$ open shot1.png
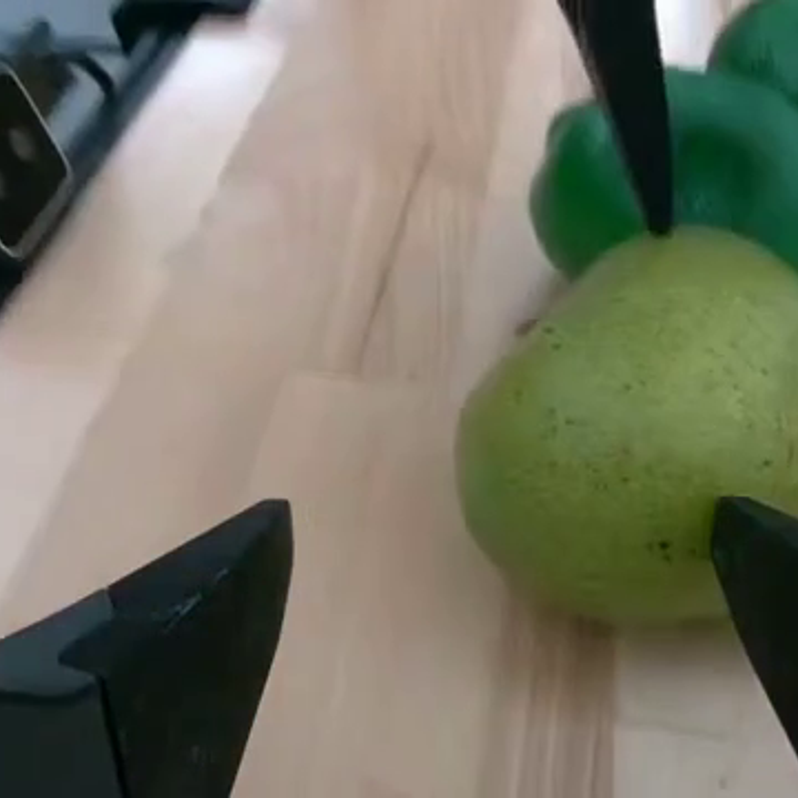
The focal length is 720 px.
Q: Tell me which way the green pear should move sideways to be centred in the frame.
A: left
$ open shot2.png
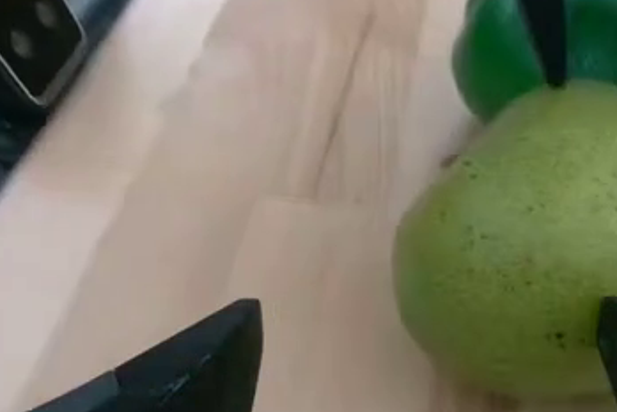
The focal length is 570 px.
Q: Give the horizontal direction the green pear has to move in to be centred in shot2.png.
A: left
